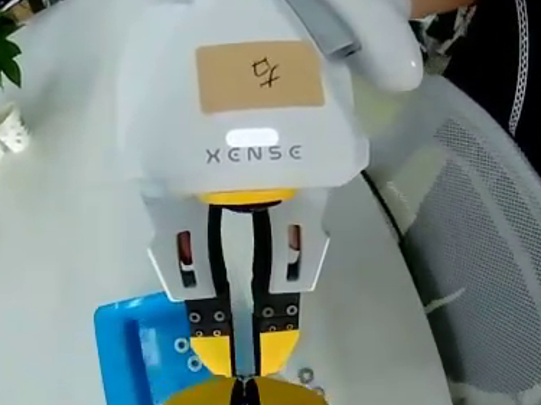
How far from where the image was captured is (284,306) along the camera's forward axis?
0.473ft

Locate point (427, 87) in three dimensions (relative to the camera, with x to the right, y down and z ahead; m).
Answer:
(0.175, -0.132, 0.290)

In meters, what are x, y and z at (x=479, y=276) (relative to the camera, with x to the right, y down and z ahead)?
(0.230, 0.070, 0.268)

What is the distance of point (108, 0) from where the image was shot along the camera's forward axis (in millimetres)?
819

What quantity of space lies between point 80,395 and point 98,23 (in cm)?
93.0

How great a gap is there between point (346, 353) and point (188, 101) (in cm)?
28.3

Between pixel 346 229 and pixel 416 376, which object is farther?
pixel 346 229

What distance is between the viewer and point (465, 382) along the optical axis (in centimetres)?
24.6

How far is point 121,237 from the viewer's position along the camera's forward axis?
1.075 ft

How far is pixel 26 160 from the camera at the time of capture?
1.310ft

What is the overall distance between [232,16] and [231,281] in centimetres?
27.7

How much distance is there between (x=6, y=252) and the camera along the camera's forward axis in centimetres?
30.9

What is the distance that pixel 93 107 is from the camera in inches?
18.07

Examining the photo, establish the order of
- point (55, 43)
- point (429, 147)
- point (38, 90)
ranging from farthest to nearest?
1. point (55, 43)
2. point (38, 90)
3. point (429, 147)

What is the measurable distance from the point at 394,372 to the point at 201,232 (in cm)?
25.3

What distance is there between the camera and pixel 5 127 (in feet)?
1.172

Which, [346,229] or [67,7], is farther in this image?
[67,7]

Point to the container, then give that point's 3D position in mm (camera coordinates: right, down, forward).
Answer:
(129, 355), at (-139, 150, 251)
